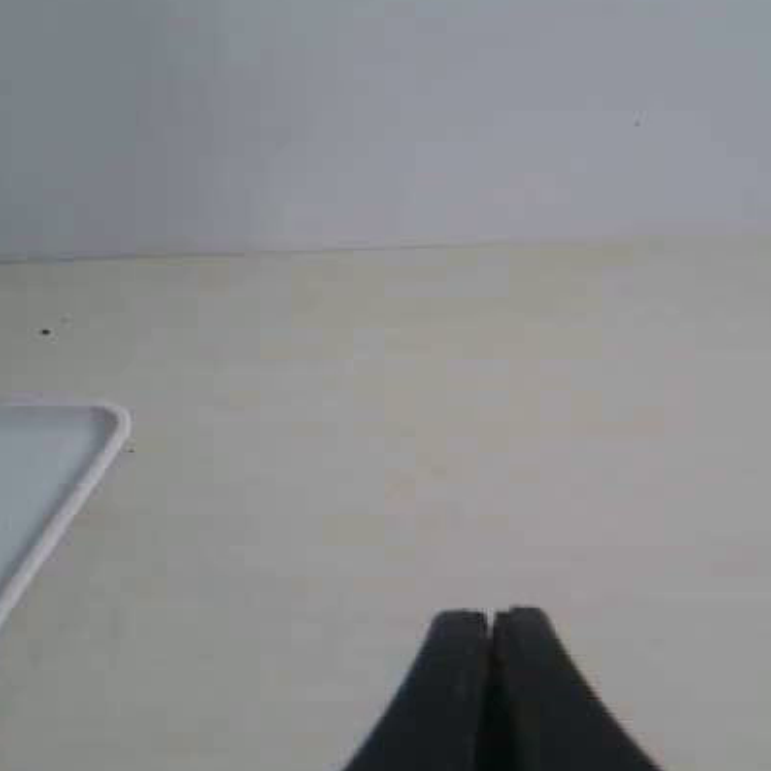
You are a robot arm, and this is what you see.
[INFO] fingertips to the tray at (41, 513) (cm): 38.1
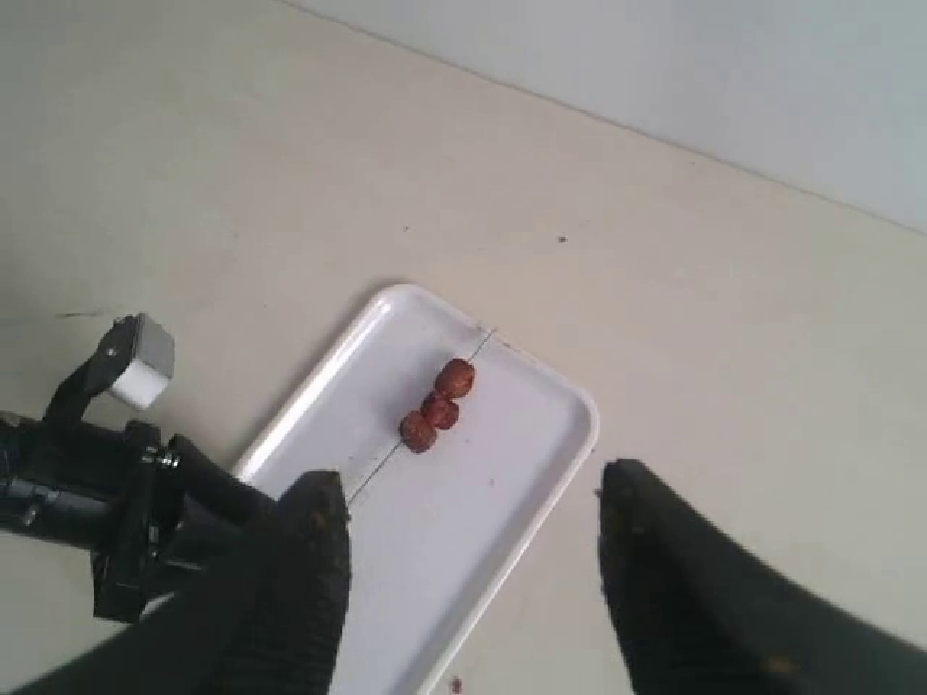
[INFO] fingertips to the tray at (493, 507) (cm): 35.9
